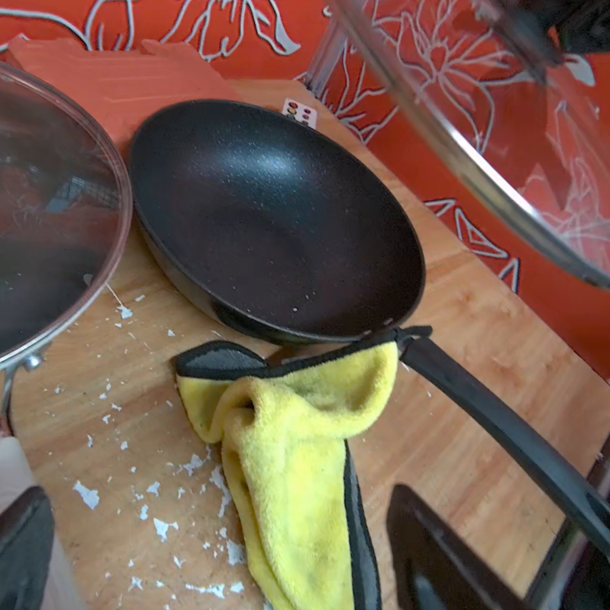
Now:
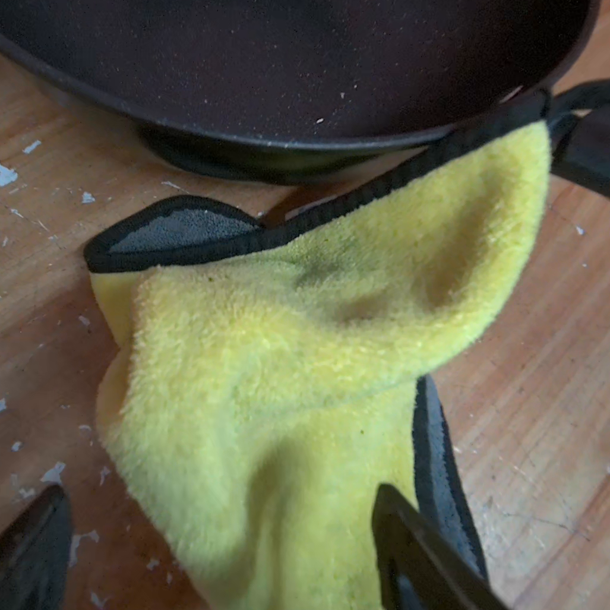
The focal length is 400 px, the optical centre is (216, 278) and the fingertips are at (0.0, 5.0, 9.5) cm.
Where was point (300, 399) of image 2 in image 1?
[308, 434]
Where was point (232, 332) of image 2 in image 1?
[289, 402]
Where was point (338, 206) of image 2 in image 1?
[311, 361]
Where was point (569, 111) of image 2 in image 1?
[409, 335]
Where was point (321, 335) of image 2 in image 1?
[315, 411]
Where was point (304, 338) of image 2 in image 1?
[310, 410]
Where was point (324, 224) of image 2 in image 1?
[304, 369]
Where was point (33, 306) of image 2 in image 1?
[141, 391]
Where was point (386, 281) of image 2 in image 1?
[334, 399]
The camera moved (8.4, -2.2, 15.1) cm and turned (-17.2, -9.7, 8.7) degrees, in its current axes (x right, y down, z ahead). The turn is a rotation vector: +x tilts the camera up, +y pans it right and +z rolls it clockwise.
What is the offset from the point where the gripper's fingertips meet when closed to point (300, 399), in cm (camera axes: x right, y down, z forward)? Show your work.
In image 1: (308, 434)
Lens distortion: small, but non-square pixels can throw off triangulation
Estimated depth ~ 11.7 cm
Right of the camera ~ 2.5 cm
Down from the camera ~ 3.3 cm
Offset = (right, down, depth) - fingertips = (2.5, 3.3, 11.7) - (0.0, 5.0, 9.5) = (2.5, -1.7, 2.2) cm
Between the fingers? no
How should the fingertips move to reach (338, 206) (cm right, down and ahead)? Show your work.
In image 1: (311, 361)
Lens distortion: small
Corrected for the turn = (311, 361) rotated by (17.2, 9.7, -8.7) degrees = (388, 220)
Disparity in x = 388 - 338 = 50 px
Pixels from centre = 388 - 216 = 172 px
Depth = (focal length * move right - pixels from centre * move ahead) / disparity = (400 * 8.4 - 172 * 15.1) / 50 = (3360 - 2597.2) / 50 = 762.8 / 50 = 15.3 cm
Right of the camera ~ 4.6 cm
Down from the camera ~ -2.5 cm
Offset = (right, down, depth) - fingertips = (4.6, -2.5, 15.3) - (0.0, 5.0, 9.5) = (4.6, -7.5, 5.8) cm
Between the fingers? no
